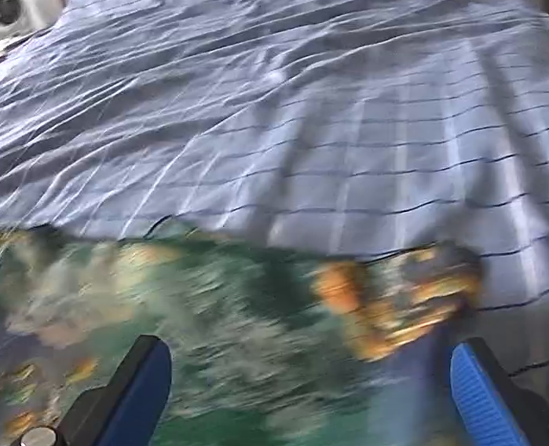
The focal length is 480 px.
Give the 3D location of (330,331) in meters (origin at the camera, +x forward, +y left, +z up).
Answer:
(0.213, -0.025, -0.049)

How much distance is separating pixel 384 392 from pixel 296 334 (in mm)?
52

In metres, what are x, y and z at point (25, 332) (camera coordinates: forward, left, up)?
(0.242, 0.142, -0.063)

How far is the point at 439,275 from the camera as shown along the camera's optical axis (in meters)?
0.218

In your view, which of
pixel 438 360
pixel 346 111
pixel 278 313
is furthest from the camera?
pixel 346 111

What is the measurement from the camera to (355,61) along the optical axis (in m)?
0.665

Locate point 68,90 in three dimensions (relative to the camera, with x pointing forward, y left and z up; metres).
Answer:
(0.799, 0.380, 0.238)

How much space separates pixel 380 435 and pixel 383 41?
68.8cm

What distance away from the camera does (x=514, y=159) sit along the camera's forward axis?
37.8 cm

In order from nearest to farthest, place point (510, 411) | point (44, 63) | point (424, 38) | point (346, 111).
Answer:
point (510, 411) < point (346, 111) < point (424, 38) < point (44, 63)

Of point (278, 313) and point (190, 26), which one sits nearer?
point (278, 313)

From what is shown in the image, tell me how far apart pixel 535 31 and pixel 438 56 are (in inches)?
9.72

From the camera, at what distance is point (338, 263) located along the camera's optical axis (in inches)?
9.55

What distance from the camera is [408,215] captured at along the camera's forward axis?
361mm

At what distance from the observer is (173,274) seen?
25.5 cm

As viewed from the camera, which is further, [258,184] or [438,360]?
[258,184]

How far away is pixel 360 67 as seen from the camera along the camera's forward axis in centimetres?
64.8

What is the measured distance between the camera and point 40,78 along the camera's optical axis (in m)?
0.929

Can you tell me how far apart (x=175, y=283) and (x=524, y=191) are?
10.71 inches

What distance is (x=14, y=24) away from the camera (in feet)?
6.373

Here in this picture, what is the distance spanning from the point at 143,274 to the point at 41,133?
0.501 metres

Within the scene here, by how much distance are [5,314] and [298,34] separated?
2.378ft

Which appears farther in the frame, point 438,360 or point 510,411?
point 438,360
